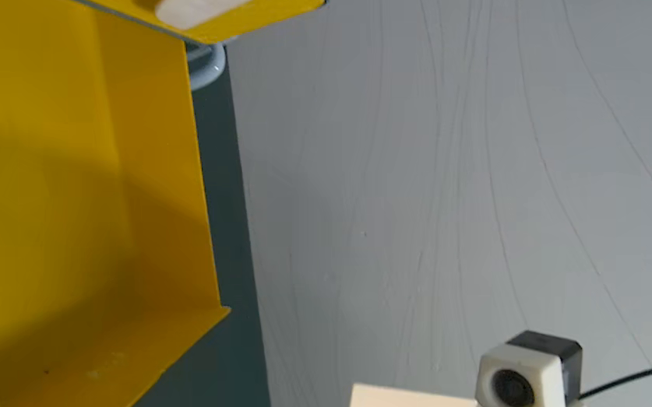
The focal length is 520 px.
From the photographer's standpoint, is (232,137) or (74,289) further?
(232,137)

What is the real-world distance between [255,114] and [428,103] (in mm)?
247

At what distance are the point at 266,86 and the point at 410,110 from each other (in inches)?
8.41

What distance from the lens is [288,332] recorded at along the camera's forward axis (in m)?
0.762

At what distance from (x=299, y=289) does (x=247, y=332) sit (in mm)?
122

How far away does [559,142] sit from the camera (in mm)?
722

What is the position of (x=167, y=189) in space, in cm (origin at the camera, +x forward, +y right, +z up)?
(31.9, -10.0, 0.8)

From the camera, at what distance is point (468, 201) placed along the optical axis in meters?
0.735

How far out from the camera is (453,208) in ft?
2.421

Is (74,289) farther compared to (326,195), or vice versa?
(326,195)

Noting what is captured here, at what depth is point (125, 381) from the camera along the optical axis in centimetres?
22.9

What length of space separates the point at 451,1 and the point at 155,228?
58.7 centimetres

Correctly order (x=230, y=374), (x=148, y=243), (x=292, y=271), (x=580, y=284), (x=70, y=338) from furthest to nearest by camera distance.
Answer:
(x=292, y=271) → (x=580, y=284) → (x=230, y=374) → (x=148, y=243) → (x=70, y=338)

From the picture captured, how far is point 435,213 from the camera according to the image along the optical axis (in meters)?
0.742

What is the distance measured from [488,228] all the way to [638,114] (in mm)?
199

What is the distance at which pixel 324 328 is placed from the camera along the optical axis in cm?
75.2

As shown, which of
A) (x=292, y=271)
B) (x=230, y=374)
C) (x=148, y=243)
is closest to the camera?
(x=148, y=243)

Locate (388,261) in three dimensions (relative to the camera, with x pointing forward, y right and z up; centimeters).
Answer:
(74.6, 8.0, -7.8)

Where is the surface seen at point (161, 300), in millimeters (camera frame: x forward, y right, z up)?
(325, -108, -59)

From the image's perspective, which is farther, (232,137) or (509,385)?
(232,137)

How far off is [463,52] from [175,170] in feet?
1.784

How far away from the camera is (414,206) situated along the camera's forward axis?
0.750 metres

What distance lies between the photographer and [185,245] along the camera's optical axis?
12.65 inches
